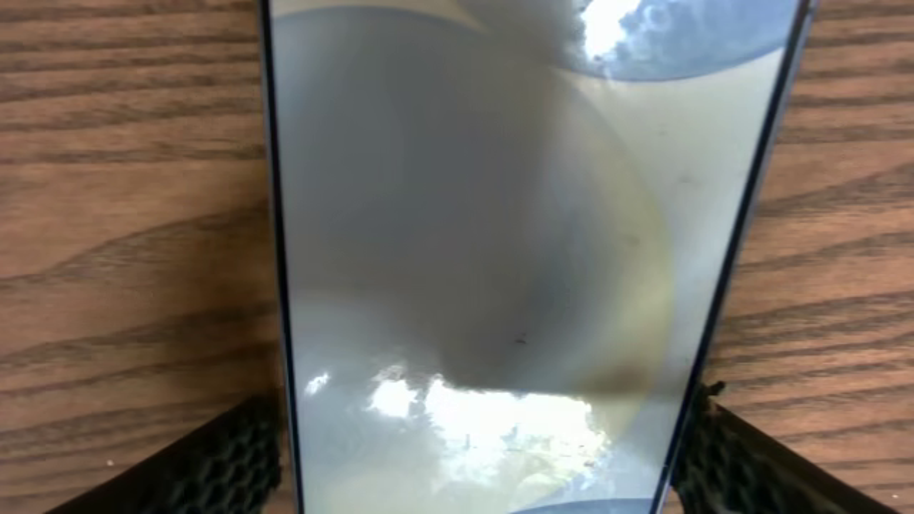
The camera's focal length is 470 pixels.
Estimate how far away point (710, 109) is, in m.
0.069
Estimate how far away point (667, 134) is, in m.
0.070
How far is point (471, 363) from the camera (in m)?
0.083
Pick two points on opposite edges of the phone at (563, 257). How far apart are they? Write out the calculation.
True size ≈ 7.7 cm
Edges: (277, 257), (734, 257)
Apparent size = 734 - 277 = 457 px
